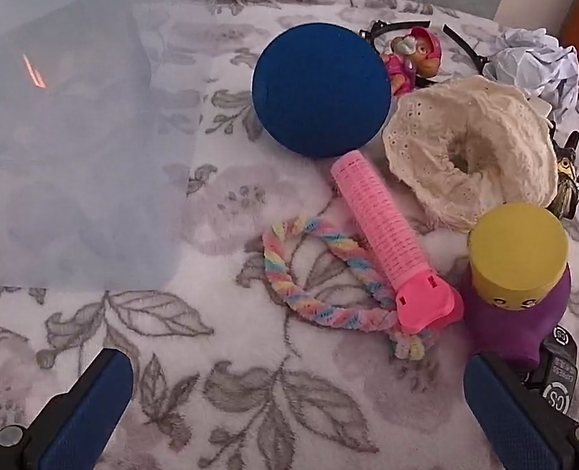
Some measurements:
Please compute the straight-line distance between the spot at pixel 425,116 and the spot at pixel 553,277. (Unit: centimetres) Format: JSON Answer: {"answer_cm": 13}
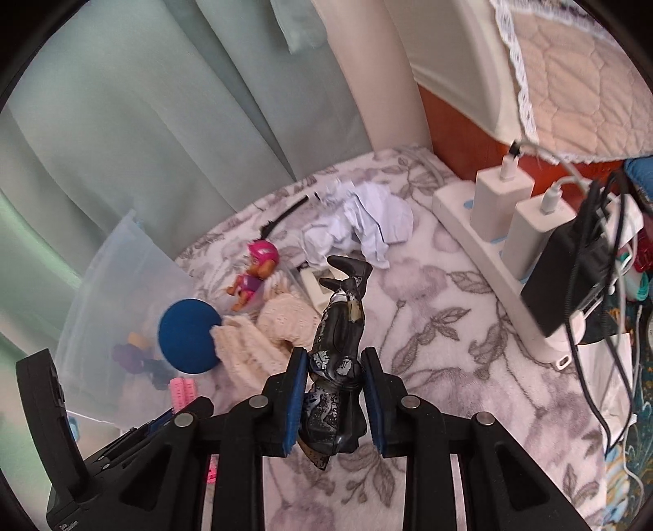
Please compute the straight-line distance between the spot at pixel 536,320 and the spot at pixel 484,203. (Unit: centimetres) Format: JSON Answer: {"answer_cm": 9}
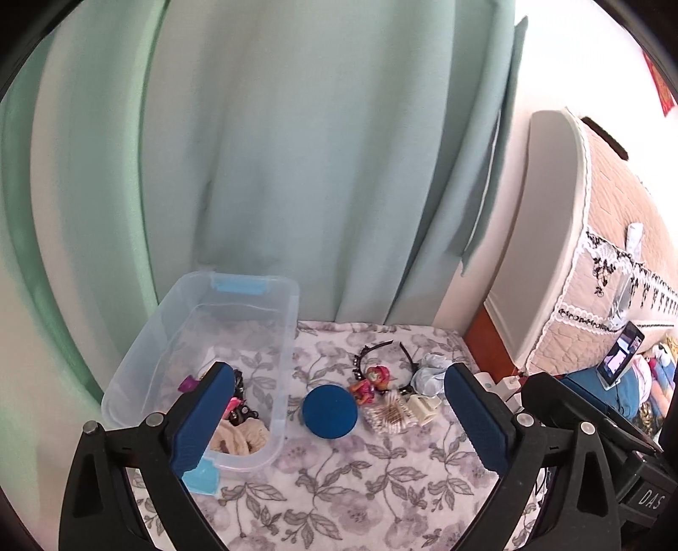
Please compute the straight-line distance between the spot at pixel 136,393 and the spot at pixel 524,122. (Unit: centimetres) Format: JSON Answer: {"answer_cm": 78}
